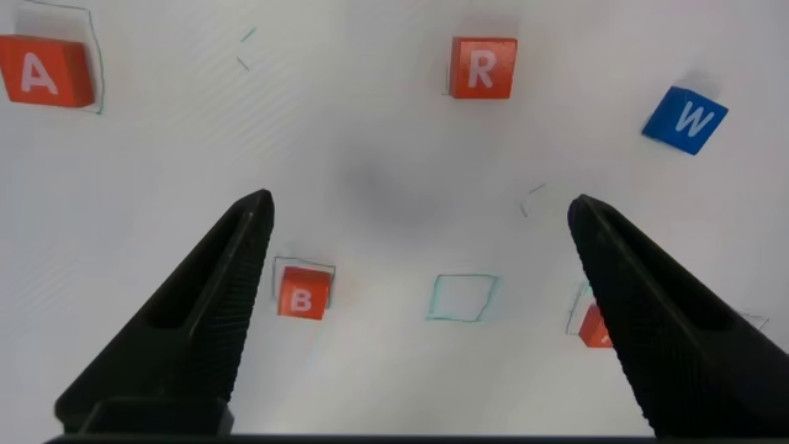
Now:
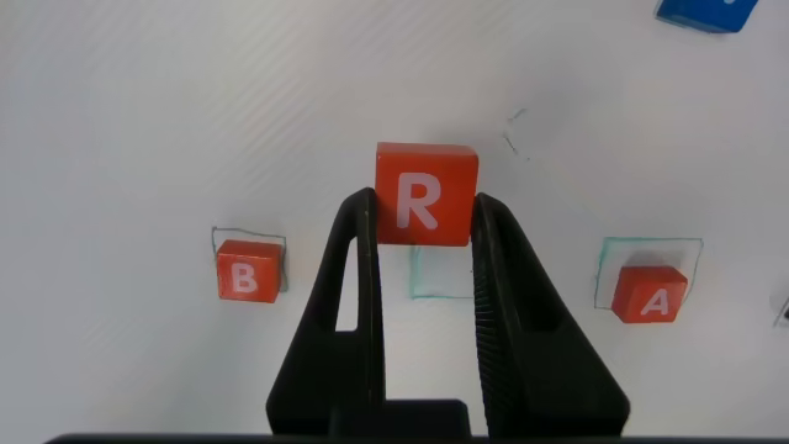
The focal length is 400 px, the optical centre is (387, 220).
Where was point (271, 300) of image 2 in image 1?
[320, 317]
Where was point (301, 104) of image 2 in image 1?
[368, 168]
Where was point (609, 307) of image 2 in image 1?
[577, 334]
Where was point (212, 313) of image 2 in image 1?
[261, 323]
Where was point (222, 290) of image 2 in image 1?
[283, 308]
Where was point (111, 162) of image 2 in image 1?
[198, 198]
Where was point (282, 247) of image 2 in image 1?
[332, 275]
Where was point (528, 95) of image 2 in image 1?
[542, 178]
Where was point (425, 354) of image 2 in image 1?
[432, 362]
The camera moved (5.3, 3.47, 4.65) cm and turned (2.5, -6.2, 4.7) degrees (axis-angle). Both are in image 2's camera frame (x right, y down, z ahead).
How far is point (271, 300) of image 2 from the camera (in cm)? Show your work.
Match in image 1: (320, 317)
Lens distortion: small
Corrected for the turn = (320, 317) rotated by (-2.5, 6.2, -4.7) degrees = (372, 338)
Parallax in x = 372 − 271 = 101 px
Pixels from centre = 372 − 387 = -15 px
Depth = (focal length × move right − pixels from centre × move ahead) / parallax = (400 × 5.3 − (-15) × 4.65) / 101 = (2120 − (-69.75)) / 101 = 2189.75 / 101 = 21.7 cm
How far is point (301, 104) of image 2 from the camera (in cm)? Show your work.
Match in image 1: (368, 168)
Lens distortion: small
Corrected for the turn = (368, 168) rotated by (-2.5, 6.2, -4.7) degrees = (408, 186)
Parallax in x = 408 − 301 = 107 px
Pixels from centre = 408 − 387 = 21 px
Depth = (focal length × move right − pixels from centre × move ahead) / parallax = (400 × 5.3 − 21 × 4.65) / 107 = (2120 − 97.65) / 107 = 2022.35 / 107 = 18.9 cm
